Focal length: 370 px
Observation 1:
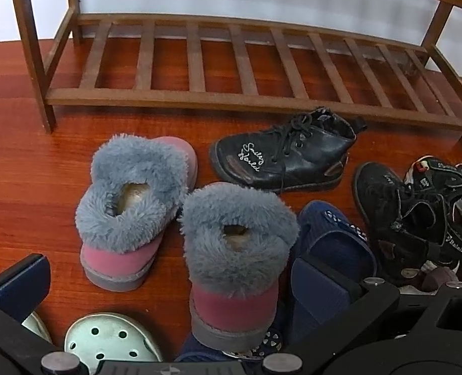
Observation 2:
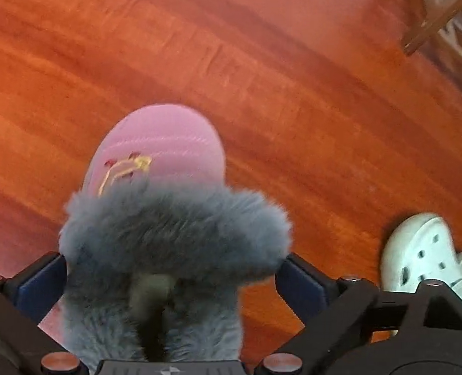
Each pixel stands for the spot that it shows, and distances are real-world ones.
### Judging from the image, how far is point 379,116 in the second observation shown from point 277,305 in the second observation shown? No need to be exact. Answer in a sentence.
As the crow flies, point 379,116 in the second observation shown to point 277,305 in the second observation shown is 9 in.

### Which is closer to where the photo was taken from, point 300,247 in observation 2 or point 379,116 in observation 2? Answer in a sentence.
Of point 300,247 in observation 2 and point 379,116 in observation 2, the one in front from the camera's view is point 300,247 in observation 2.

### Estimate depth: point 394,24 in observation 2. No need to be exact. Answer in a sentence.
Relative to the camera, point 394,24 in observation 2 sits at a depth of 18 in.

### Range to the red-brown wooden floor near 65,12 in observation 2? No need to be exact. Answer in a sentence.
In camera coordinates, the red-brown wooden floor near 65,12 in observation 2 has a depth of 10 in.

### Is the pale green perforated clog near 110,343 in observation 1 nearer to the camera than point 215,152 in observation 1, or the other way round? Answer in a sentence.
Comparing point 215,152 in observation 1 with the pale green perforated clog near 110,343 in observation 1, the nearer to the camera is the pale green perforated clog near 110,343 in observation 1.

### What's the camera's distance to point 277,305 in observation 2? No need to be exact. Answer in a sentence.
Along the camera's viewing axis, point 277,305 in observation 2 is 10 in out.

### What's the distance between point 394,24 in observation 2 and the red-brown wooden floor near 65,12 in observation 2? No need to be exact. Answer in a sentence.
Taking depth into account, point 394,24 in observation 2 and the red-brown wooden floor near 65,12 in observation 2 are 16 in apart.

